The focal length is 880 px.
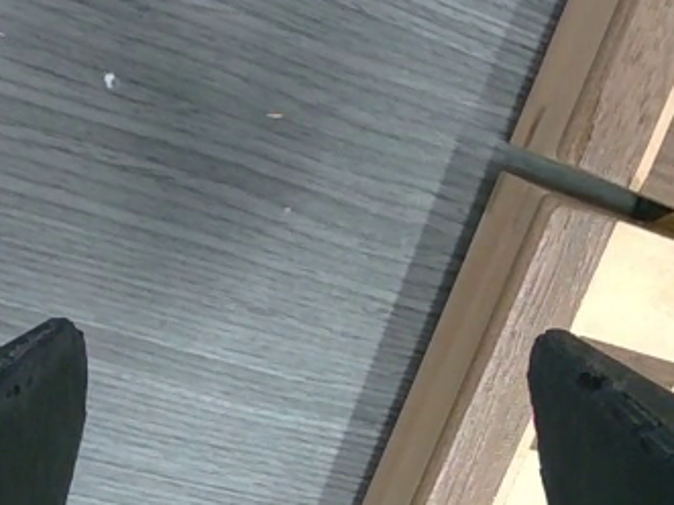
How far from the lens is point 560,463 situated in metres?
0.131

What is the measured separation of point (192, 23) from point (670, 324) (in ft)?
0.421

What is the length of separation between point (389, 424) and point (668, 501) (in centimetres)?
13.8

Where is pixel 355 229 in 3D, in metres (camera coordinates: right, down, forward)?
(0.004, -0.006, 0.209)

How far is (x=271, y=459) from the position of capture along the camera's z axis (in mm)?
220

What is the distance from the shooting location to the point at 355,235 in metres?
0.209

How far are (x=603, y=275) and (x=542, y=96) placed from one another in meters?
0.043

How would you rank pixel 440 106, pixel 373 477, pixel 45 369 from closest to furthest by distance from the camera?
pixel 45 369 < pixel 440 106 < pixel 373 477

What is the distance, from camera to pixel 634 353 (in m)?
0.206

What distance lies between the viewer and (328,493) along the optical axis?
0.746ft

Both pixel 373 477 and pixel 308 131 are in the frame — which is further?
pixel 373 477

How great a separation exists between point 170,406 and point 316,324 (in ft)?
0.131

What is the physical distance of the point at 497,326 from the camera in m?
0.196

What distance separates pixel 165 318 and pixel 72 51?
0.207 feet

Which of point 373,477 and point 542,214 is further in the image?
point 373,477

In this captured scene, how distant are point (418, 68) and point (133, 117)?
0.214 feet

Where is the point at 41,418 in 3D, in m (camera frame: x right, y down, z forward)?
(-0.042, 0.023, 0.124)

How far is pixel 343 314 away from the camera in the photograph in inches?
8.43

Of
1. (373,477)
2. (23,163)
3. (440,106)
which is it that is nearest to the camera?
(23,163)

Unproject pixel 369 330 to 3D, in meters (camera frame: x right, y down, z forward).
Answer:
(0.008, 0.019, 0.217)

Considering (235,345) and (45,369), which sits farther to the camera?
(235,345)

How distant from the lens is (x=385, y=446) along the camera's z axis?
228 mm

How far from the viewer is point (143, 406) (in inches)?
8.17
